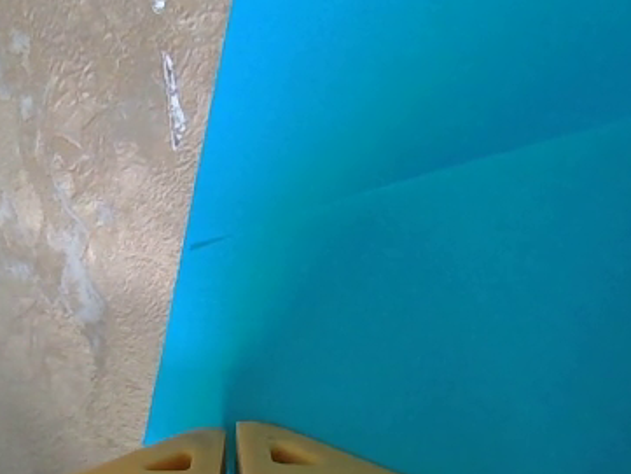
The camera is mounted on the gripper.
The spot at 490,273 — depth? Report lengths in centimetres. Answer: About 6.8 centimetres.
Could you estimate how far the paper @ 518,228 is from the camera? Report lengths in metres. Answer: About 0.066 metres.
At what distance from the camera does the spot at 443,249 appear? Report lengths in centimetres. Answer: About 7.0 centimetres.
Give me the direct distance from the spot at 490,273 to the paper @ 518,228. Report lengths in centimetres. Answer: About 0.5 centimetres.
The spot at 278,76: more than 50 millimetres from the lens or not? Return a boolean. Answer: True
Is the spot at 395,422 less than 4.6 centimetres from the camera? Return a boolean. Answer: False
